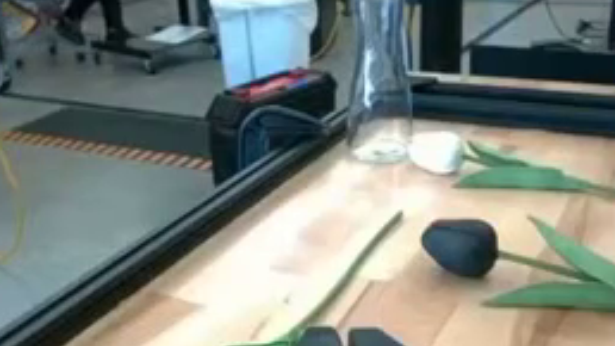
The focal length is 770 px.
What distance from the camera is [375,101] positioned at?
0.66 metres

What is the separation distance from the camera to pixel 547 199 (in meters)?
0.58

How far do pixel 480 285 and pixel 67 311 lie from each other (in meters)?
0.24

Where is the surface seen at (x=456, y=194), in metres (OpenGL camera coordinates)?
(0.113, -0.017, -0.596)

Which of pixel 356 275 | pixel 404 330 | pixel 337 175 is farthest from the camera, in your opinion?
pixel 337 175

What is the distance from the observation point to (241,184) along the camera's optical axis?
1.971 feet

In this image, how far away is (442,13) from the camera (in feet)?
7.32

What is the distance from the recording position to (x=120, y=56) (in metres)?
4.92

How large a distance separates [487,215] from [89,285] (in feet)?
0.93

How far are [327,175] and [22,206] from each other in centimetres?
235.4

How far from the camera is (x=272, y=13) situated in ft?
10.42

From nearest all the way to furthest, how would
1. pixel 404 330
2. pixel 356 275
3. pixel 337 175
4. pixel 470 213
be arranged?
1. pixel 404 330
2. pixel 356 275
3. pixel 470 213
4. pixel 337 175

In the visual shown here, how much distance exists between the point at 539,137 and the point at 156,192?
7.379ft

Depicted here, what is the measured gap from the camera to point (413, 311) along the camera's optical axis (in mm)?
441

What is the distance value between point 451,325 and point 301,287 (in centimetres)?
9.6

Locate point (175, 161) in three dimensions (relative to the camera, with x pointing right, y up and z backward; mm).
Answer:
(-537, 44, -3112)

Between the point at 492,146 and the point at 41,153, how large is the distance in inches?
113.69

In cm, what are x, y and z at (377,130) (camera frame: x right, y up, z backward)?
(5.9, 3.6, -67.0)

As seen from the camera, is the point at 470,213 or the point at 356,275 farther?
the point at 470,213

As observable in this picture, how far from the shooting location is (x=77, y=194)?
111.36 inches

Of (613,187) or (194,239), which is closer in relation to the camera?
(194,239)

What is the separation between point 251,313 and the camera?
443 mm

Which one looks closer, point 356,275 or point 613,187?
point 356,275
